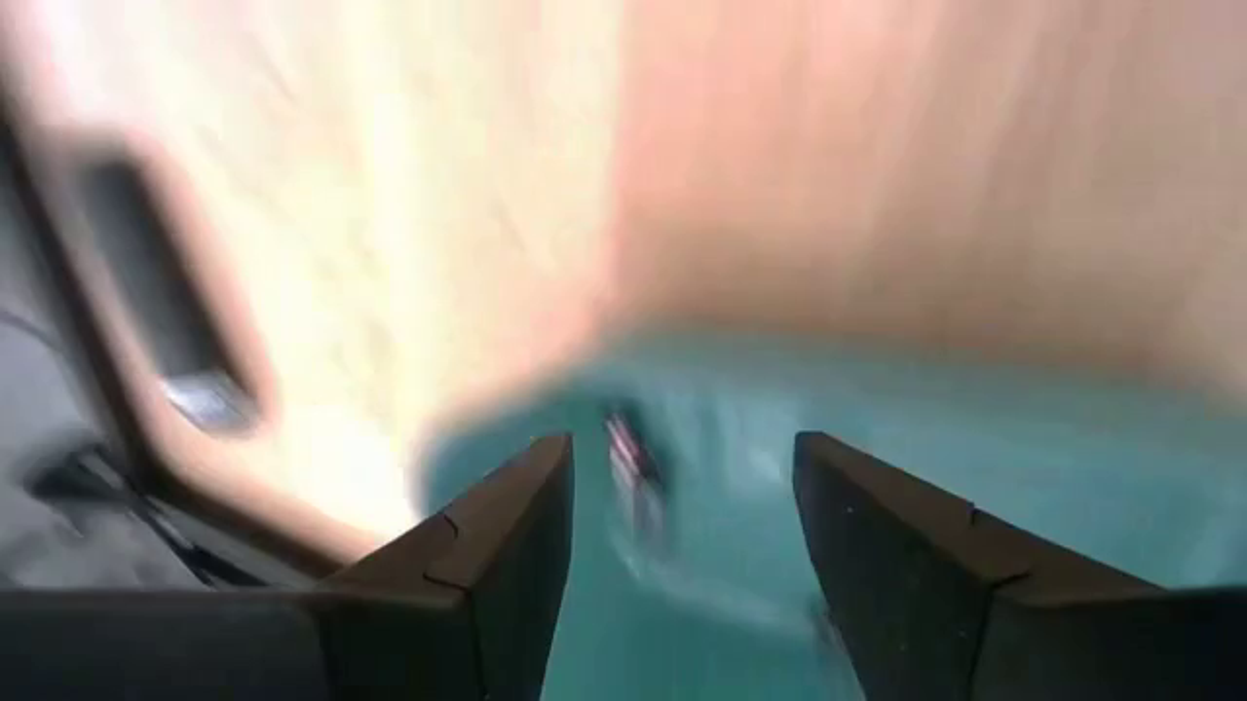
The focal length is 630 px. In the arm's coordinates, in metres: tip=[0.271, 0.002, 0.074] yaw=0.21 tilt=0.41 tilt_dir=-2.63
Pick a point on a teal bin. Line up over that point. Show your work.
Teal bin: pixel (1101, 460)
Where the gripper would land: (779, 301)
Error right in the image ≈ 0.087 m
Error up in the image ≈ -0.030 m
Image right, in the arm's axes = (cos(yaw), sin(yaw)) = (cos(0.21), sin(0.21)) = (0.978, 0.208)
Image up, in the arm's axes = (-sin(yaw), cos(yaw)) = (-0.208, 0.978)
Move = error right × image right + error up × image up = 0.087 × (0.978, 0.208) + (-0.030) × (-0.208, 0.978) = (0.091, -0.011) m
New position = tip + move = (0.271, 0.002) + (0.091, -0.011) = (0.362, -0.009) m
Length of the move = √(0.091² + (-0.011)²) = 0.092 m
Already lined up (within 0.02 m)? 0.092 ≥ 0.02, so no
